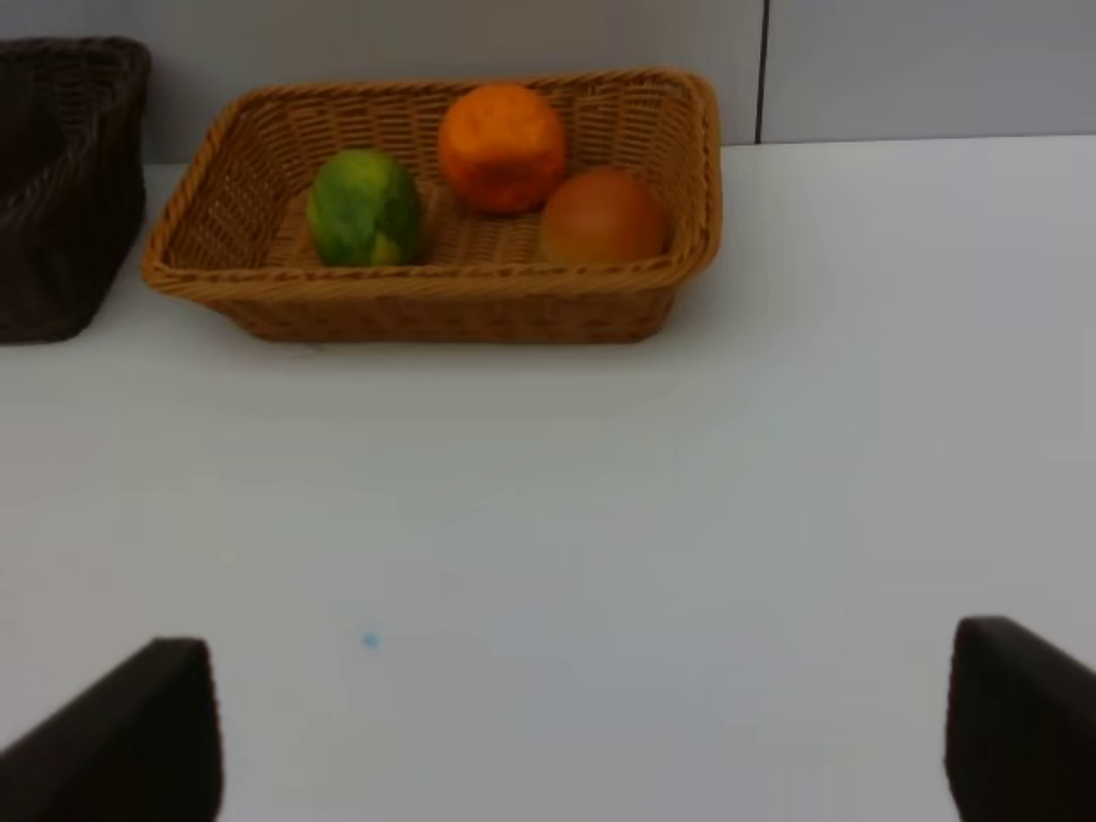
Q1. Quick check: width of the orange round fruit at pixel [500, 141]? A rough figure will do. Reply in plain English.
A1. I'd put it at 70 mm.

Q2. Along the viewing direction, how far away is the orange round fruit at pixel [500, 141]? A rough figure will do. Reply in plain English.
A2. About 567 mm from the camera.

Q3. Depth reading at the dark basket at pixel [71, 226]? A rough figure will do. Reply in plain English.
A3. Estimated at 538 mm.

